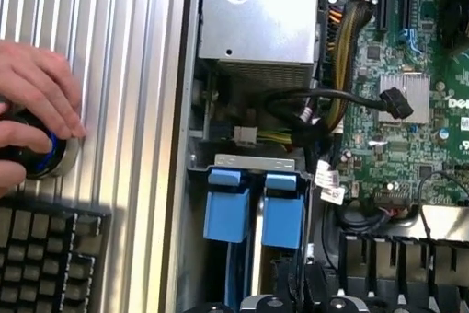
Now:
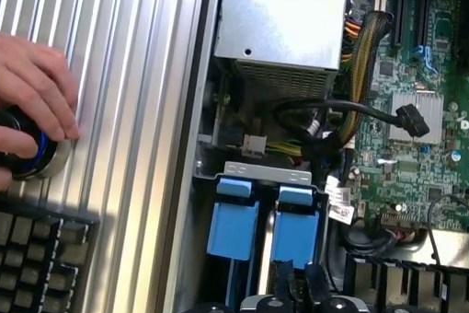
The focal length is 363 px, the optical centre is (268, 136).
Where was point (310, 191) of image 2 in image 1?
[294, 177]
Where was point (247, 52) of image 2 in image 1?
[228, 52]
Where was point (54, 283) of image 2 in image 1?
[74, 272]
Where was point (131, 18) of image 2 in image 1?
[126, 19]
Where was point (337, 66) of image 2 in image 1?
[312, 60]
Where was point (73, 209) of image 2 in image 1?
[85, 204]
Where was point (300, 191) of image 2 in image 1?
[284, 178]
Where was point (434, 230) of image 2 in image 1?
[425, 206]
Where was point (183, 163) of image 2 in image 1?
[176, 158]
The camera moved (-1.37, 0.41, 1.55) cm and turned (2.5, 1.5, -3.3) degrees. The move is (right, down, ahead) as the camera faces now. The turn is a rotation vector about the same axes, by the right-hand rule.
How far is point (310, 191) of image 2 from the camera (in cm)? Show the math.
Same point in image 1: (294, 177)
Lens distortion: small
With the camera's turn undone = (294, 177) rotated by (-2.5, -1.5, 3.3) degrees = (282, 194)
Shift in x = 282 - 310 = -28 px
Pixels from centre = 282 - 268 = 14 px
Depth = (focal length * move right - pixels from centre * move ahead) / shift = (363 * (-1.37) - 14 * 1.55) / (-28) = (-497.31 - 21.7) / (-28) = -519.01 / (-28) = 18.5 cm
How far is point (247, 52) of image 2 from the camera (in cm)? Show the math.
Same point in image 1: (228, 52)
Lens distortion: small
With the camera's turn undone = (228, 52) rotated by (-2.5, -1.5, 3.3) degrees = (223, 66)
Shift in x = 223 - 247 = -24 px
Pixels from centre = 223 - 268 = -45 px
Depth = (focal length * move right - pixels from centre * move ahead) / shift = (363 * (-1.37) - (-45) * 1.55) / (-24) = (-497.31 - (-69.75)) / (-24) = -427.56 / (-24) = 17.8 cm
